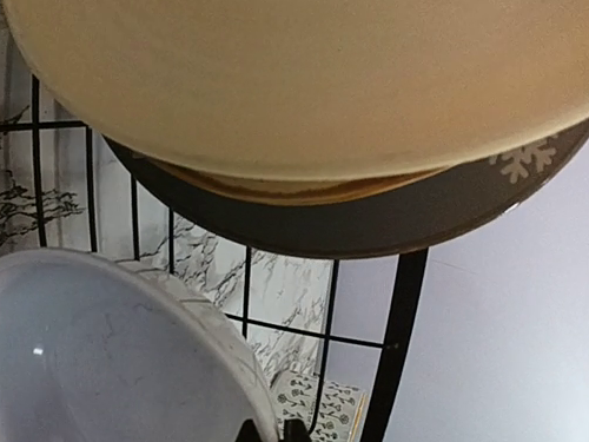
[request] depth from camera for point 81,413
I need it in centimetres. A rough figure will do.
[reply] roughly 13 centimetres
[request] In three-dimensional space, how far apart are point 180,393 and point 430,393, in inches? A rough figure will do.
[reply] roughly 28 inches
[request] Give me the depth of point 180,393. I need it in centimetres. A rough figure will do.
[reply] roughly 13 centimetres
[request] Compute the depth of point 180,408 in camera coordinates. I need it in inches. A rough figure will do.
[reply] roughly 5 inches
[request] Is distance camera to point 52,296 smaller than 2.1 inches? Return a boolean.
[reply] false
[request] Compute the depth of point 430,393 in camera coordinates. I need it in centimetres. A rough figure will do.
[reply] roughly 71 centimetres
